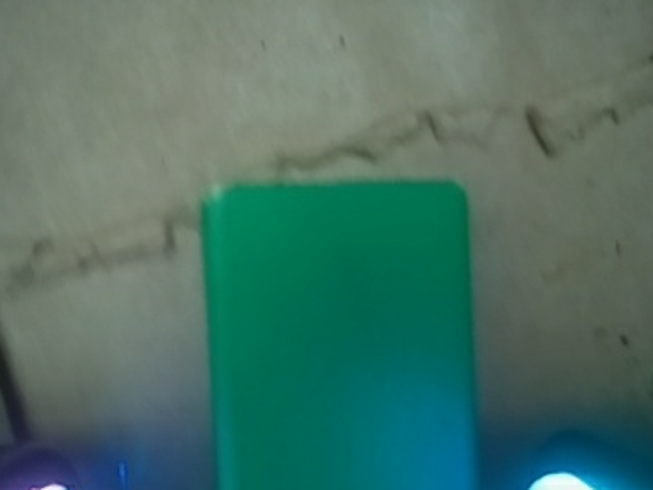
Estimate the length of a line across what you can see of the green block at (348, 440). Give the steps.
Actual size ≈ 2.9 cm
Edges: (215, 446), (476, 435)
Apparent size = √((476 − 215)² + (446 − 435)²) = 261 px
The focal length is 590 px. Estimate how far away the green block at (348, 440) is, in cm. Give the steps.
Depth = focal length × actual size ÷ apparent size = 590 × 2.9 ÷ 261 = 6.6 cm
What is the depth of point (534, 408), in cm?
7.9
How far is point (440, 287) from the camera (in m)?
0.063
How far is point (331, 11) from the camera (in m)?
0.073
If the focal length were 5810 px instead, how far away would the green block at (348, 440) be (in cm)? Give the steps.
Depth = focal length × actual size ÷ apparent size = 5810 × 2.9 ÷ 261 = 64.6 cm
